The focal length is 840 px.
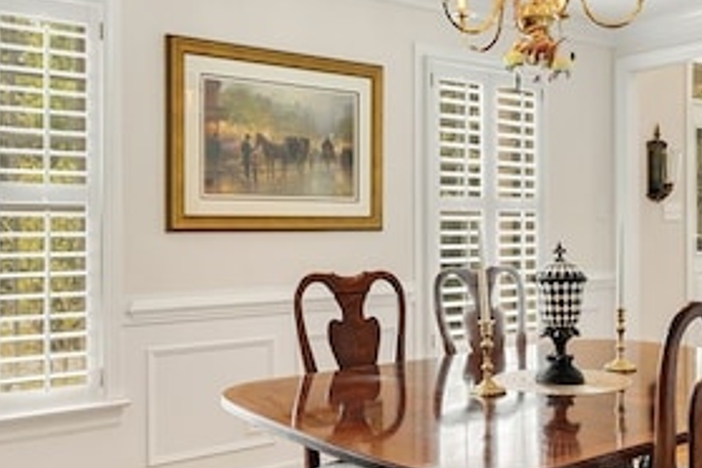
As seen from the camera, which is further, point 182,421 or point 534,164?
point 534,164

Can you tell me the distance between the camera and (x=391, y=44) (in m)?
4.50

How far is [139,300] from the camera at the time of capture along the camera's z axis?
12.4 feet

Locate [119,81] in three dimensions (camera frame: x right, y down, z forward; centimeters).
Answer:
(-95, -64, 373)

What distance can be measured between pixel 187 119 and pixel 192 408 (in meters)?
1.29

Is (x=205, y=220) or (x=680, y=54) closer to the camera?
(x=205, y=220)

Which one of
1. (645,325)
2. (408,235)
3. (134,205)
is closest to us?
(134,205)

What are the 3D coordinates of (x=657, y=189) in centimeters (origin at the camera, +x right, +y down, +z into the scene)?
(210, -30, 553)

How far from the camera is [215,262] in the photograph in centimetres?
399

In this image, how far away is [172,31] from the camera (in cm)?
387

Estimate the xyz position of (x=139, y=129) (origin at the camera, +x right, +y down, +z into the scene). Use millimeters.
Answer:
(-882, -449, 3790)

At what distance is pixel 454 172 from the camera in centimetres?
473

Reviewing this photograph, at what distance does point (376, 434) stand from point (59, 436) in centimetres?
207

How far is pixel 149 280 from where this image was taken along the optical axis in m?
3.83

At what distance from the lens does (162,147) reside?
3.84 m

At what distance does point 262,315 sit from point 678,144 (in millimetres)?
3381

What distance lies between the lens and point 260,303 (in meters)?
4.09

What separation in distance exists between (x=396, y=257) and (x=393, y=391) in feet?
6.78

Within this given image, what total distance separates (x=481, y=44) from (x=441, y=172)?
0.87 metres

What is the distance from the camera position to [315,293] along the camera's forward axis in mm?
4230

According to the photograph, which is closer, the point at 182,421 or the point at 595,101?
the point at 182,421

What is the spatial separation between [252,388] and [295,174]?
5.70 ft

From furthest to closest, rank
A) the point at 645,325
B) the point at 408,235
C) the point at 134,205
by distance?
the point at 645,325 > the point at 408,235 > the point at 134,205
